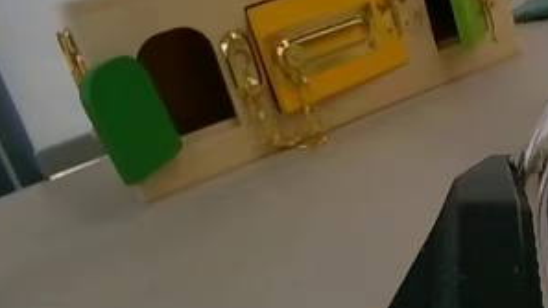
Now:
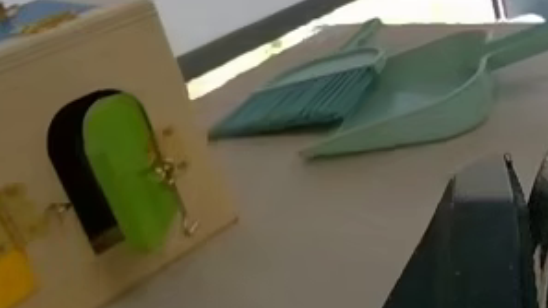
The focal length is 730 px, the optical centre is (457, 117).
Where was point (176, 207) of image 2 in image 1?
[488, 27]
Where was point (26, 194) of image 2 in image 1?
[405, 1]
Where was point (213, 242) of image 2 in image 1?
[505, 61]
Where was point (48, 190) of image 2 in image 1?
[417, 2]
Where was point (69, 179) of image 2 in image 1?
out of view
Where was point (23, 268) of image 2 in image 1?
[399, 46]
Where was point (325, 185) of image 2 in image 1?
out of view
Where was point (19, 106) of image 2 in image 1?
out of view
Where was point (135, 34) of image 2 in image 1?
out of view
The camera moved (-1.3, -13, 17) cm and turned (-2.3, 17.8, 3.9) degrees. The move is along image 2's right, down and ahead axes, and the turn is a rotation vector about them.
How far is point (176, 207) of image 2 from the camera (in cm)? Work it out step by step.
In image 1: (488, 27)
Lens distortion: small
With the camera's turn undone = (488, 27) rotated by (2.3, -17.8, -3.9) degrees = (248, -1)
Disparity in y = -1 - 207 = -208 px
Pixels from centre = -1 - 117 = -118 px
Depth = (focal length * move down - pixels from centre * move ahead) / disparity = (730 * (-13) - (-118) * 17) / (-208) = (-9490 - (-2006)) / (-208) = -7484 / (-208) = 36.0 cm
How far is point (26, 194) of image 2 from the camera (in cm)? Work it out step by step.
In image 1: (405, 1)
Lens distortion: too large to triangulate
Depth by eye: about 31.3 cm
